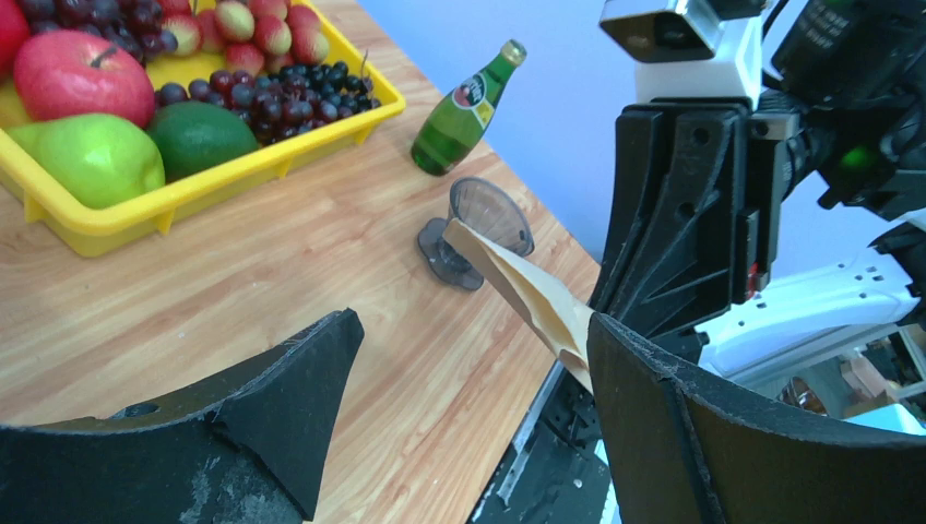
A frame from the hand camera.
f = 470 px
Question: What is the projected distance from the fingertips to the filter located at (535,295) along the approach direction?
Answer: 39 millimetres

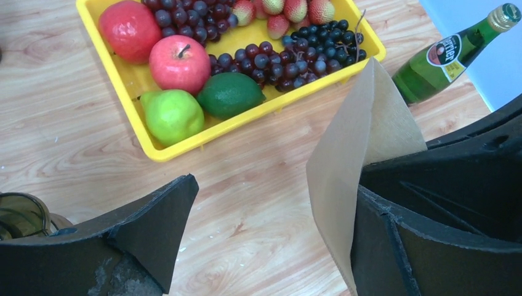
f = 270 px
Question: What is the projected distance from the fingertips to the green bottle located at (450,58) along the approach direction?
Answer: 227 millimetres

